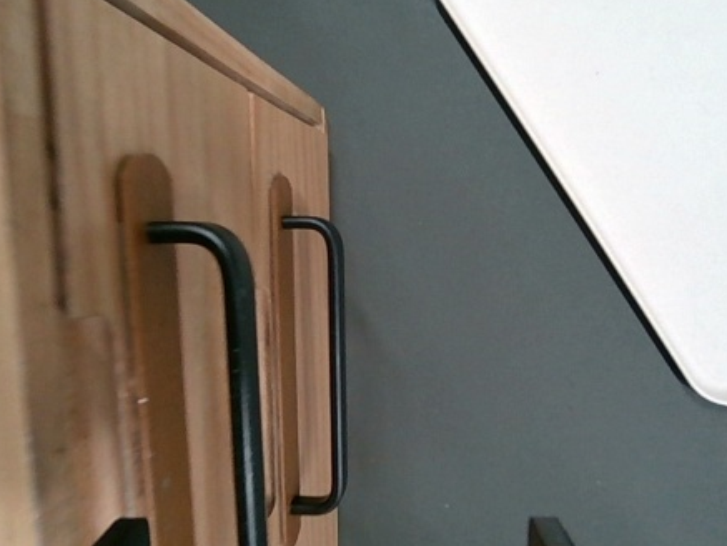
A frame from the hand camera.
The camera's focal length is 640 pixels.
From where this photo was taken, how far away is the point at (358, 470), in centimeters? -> 49.3 centimeters.
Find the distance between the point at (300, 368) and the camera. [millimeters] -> 382 millimeters.
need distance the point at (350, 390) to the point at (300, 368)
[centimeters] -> 11.5 centimeters.
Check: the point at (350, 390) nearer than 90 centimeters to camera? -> Yes.
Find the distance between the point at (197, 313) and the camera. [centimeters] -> 23.8 centimeters.
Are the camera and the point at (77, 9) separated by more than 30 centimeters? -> No.
